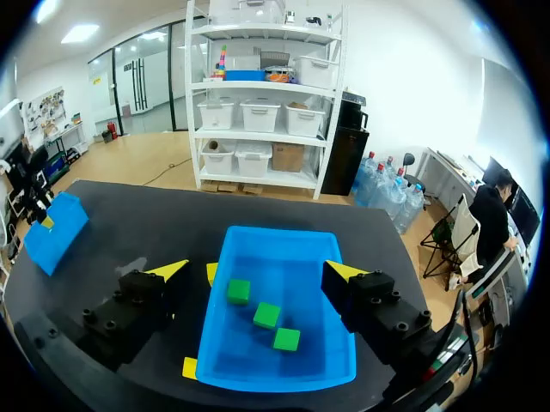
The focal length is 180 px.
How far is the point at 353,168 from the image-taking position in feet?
5.07

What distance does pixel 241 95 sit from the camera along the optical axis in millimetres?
1572

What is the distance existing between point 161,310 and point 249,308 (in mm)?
204

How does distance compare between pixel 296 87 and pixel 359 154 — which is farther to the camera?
pixel 359 154

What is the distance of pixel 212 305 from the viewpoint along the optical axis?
17.7 centimetres

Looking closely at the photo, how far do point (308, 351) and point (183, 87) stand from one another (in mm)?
3517

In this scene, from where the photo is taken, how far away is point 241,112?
1499 mm

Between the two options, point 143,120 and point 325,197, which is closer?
point 325,197

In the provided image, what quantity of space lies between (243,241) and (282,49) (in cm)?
174.8

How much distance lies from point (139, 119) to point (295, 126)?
11.181 ft

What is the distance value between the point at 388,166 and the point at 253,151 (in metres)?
1.35

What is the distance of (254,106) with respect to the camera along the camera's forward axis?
1199 mm

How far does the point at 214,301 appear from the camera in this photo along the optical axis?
18.0cm

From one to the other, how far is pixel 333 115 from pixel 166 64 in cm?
302.0

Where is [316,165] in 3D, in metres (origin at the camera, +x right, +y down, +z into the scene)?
(0.542, -0.360, 1.793)

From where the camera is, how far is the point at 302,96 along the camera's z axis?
59.49 inches

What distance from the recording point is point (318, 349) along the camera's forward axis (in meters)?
0.18

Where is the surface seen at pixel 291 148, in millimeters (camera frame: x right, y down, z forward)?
(244, -459, 1539)

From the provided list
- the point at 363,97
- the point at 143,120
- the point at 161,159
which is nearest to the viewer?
the point at 363,97

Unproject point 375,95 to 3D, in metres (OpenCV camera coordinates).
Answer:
(1.079, -1.017, 1.301)

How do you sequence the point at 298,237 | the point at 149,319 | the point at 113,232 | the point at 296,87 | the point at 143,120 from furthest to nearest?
the point at 143,120
the point at 296,87
the point at 113,232
the point at 298,237
the point at 149,319

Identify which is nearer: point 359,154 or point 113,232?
point 113,232

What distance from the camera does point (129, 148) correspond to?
2434 mm
